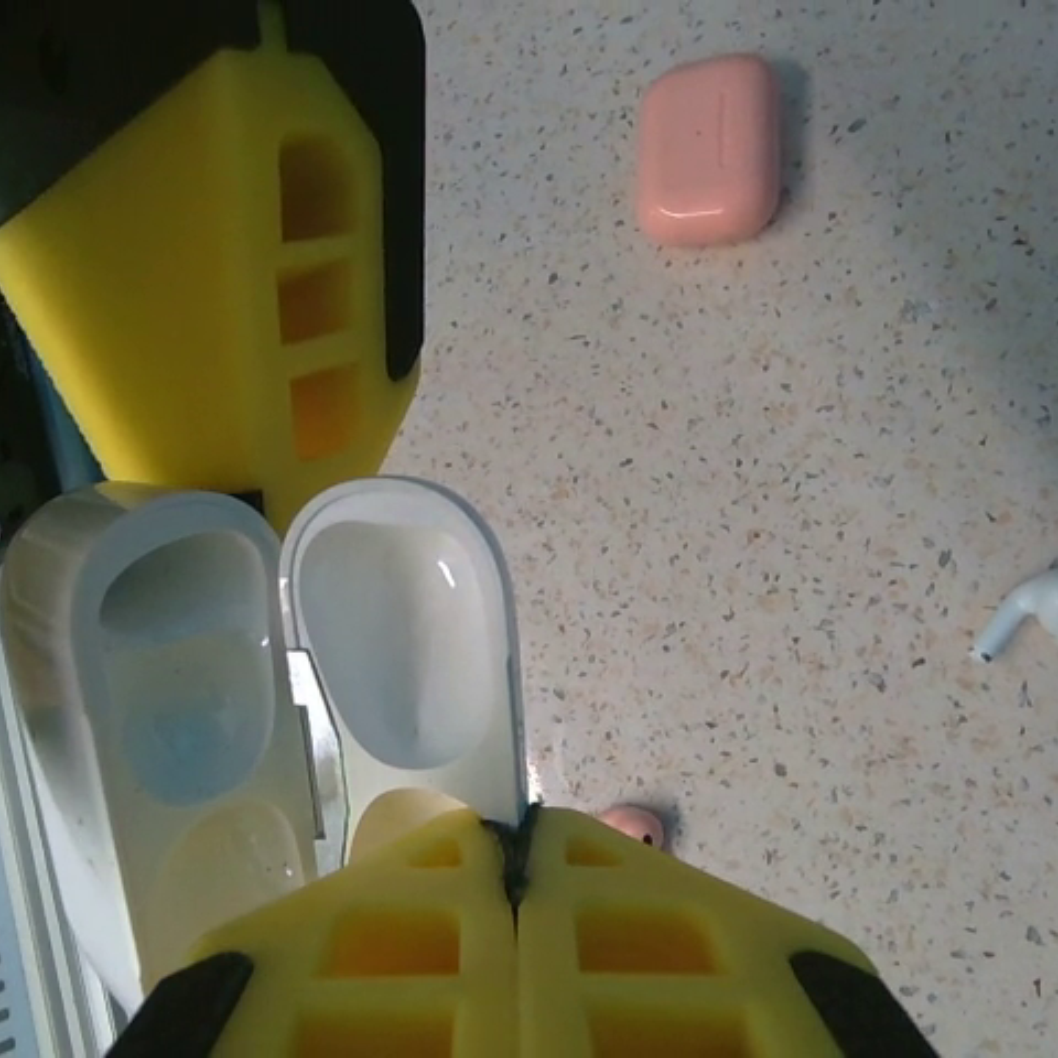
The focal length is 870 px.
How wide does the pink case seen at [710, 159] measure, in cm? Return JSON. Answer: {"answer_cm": 4.2}
